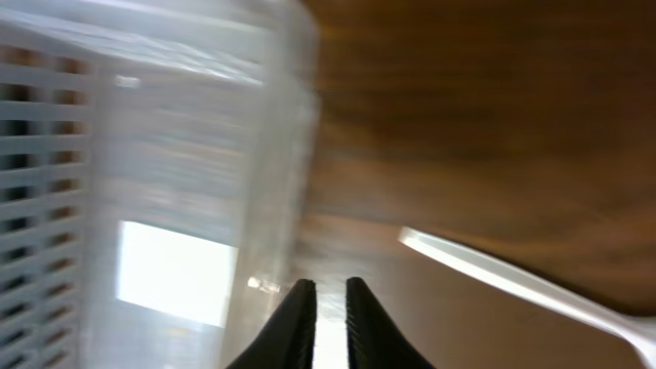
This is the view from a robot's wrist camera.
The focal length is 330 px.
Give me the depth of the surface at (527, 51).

~5.3 inches

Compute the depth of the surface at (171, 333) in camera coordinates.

~7.1 inches

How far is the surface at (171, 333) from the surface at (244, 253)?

~2.5 inches

